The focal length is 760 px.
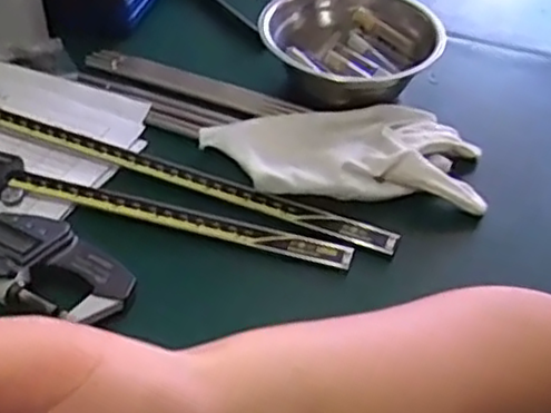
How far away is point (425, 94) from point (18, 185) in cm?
28.6

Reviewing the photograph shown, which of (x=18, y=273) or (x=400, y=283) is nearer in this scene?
(x=18, y=273)

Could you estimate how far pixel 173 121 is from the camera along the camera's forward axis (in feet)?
1.703

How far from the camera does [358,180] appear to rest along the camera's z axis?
1.512ft

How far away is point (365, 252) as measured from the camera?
17.34 inches

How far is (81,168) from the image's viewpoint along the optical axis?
18.92 inches

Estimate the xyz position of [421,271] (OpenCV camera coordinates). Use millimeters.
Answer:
(87, 39, 446)

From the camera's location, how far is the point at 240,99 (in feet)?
1.771

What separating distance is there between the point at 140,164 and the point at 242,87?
0.104 metres

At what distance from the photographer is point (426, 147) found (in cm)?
48.2

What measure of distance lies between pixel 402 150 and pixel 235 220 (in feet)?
0.373

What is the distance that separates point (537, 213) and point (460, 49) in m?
0.187

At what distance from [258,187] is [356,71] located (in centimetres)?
13.1

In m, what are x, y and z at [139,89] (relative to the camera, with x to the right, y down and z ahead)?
(-0.094, -0.082, 0.541)

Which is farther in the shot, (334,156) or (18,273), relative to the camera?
(334,156)

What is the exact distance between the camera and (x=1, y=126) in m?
0.504

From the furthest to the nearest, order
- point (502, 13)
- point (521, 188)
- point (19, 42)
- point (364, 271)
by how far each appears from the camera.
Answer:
point (502, 13), point (19, 42), point (521, 188), point (364, 271)

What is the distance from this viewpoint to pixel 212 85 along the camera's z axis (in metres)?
0.547

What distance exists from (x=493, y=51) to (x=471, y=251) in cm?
22.4

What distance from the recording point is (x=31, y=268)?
0.414 m

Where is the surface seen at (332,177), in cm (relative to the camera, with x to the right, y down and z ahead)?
(3.5, -1.7, 45.6)

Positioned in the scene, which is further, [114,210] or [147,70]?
[147,70]

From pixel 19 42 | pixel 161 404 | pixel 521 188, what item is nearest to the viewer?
pixel 161 404
